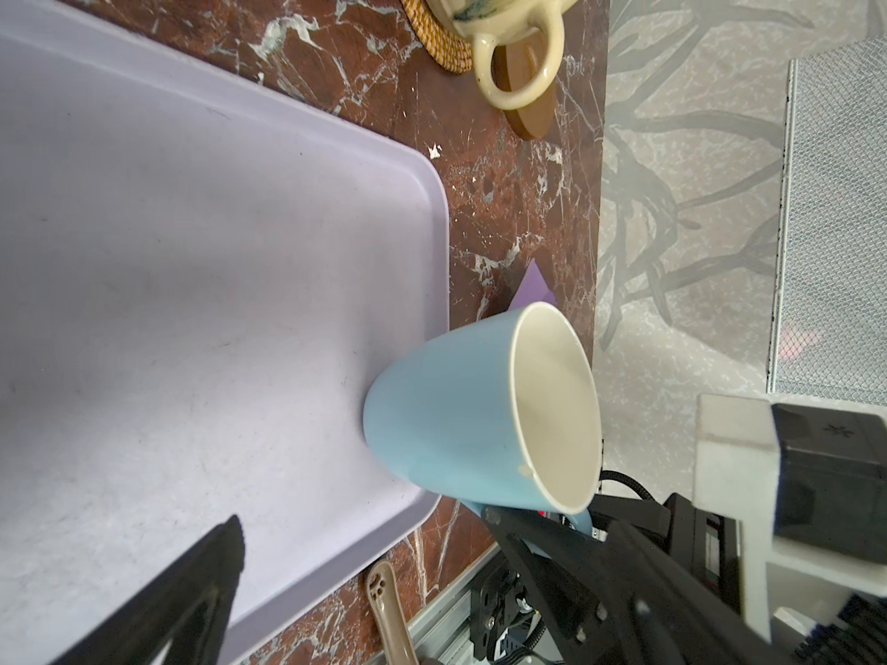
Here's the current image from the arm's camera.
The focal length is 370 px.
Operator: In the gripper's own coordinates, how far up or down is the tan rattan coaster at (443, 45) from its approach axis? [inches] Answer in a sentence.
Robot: You'd move 5.4 inches up.
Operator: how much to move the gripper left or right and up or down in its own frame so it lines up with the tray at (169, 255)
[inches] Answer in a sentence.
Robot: You'd move 3.6 inches to the left and 1.9 inches up.
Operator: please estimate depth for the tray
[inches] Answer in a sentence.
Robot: It's about 5.5 inches away.
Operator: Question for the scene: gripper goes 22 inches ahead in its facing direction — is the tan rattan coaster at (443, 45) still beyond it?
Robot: nope
